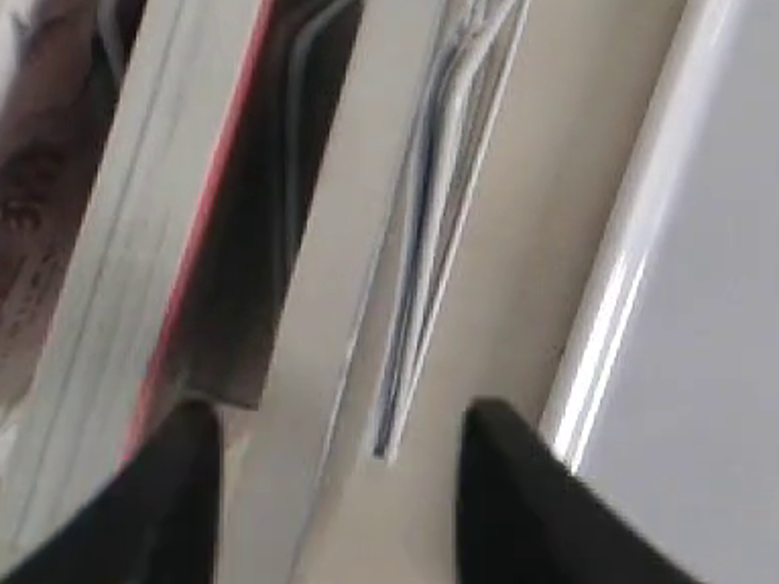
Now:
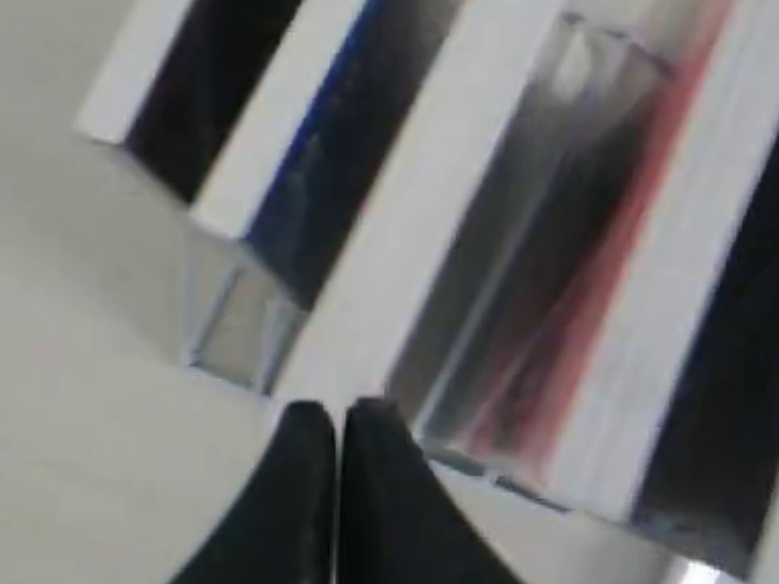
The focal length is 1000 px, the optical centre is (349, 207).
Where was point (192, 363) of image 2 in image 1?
out of view
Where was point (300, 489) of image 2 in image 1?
on the gripper
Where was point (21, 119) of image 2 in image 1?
out of view
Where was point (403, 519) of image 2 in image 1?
on the gripper
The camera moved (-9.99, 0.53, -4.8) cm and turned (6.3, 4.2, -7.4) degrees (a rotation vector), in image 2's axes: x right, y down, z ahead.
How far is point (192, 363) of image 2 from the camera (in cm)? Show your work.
Match in image 1: out of view, so can't triangulate
Depth ≈ 39.8 cm
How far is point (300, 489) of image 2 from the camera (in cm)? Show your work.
Match in image 1: it moves with the camera, so can't triangulate
Depth ≈ 9.3 cm
